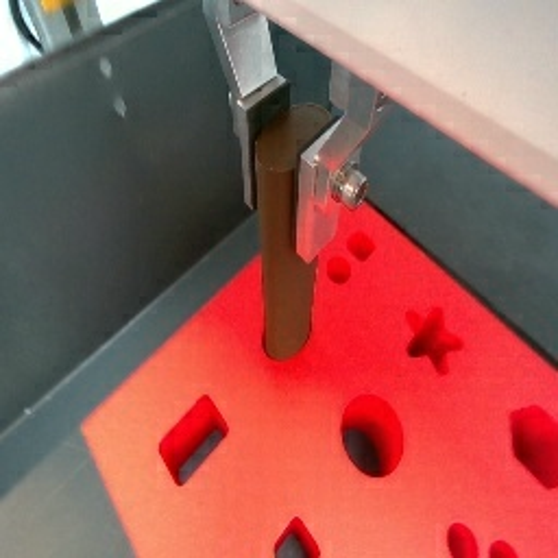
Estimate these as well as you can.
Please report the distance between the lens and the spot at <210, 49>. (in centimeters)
approx. 24.8 centimeters
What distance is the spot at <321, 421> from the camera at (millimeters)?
approx. 195 millimeters
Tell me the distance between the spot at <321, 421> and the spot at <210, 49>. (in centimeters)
approx. 20.9 centimeters
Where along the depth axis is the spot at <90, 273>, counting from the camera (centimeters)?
approx. 24.3 centimeters
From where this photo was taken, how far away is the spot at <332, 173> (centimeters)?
approx. 11.7 centimeters
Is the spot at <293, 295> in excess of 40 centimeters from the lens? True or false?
false
